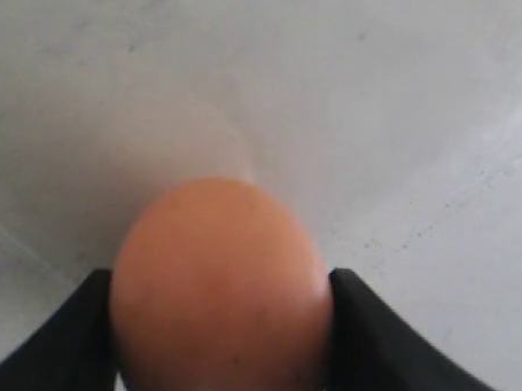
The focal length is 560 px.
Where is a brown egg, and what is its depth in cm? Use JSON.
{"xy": [221, 304], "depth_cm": 9.0}
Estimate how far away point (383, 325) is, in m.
0.093
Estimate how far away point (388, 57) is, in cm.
12.1
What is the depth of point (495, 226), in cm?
15.2
